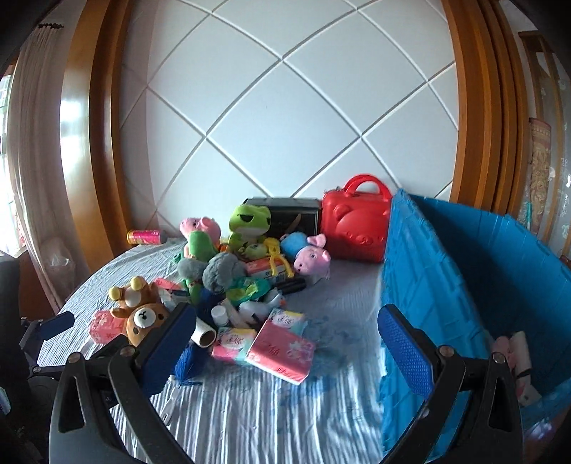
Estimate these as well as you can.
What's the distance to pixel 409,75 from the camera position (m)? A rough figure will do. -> It's about 0.58 meters away.
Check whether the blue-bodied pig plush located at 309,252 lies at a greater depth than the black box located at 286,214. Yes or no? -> no
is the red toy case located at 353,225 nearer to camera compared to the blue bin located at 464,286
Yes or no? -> no
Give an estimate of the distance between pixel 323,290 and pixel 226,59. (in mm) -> Close to 902 millimeters.
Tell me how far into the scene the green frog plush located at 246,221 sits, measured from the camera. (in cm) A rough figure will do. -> Approximately 64 centimeters.
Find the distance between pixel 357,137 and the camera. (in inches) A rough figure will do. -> The camera is 28 inches from pixel 357,137.
